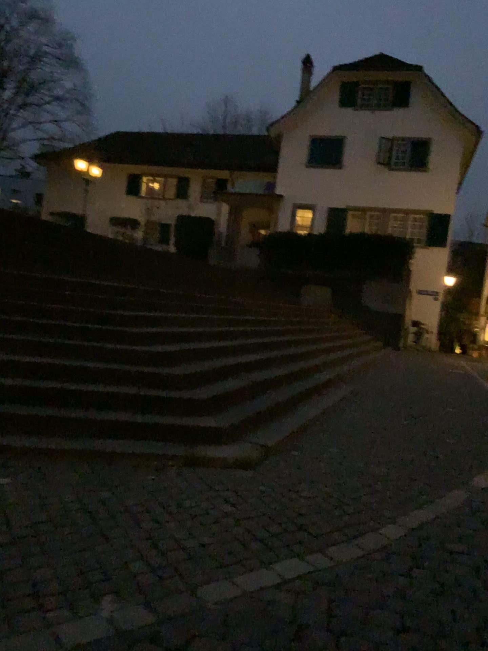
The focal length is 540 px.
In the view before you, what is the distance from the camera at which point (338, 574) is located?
8.93ft

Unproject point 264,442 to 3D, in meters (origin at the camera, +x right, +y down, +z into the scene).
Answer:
(0.18, 1.03, 4.52)

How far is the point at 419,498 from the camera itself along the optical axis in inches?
153

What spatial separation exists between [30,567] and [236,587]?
939mm

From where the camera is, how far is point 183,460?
4004 millimetres

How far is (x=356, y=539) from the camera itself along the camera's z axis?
10.4ft

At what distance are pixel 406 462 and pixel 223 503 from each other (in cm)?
198

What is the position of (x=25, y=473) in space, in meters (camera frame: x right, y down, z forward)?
(-1.41, 1.00, 3.50)

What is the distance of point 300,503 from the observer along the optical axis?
140 inches

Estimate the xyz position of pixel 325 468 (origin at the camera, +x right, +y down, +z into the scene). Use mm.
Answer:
(651, 1183, 4293)

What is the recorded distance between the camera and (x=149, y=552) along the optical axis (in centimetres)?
271

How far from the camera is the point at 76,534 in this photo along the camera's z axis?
280 cm

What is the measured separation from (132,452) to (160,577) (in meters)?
1.56

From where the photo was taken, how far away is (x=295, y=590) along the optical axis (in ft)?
8.31

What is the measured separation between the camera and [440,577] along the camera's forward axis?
2760 mm
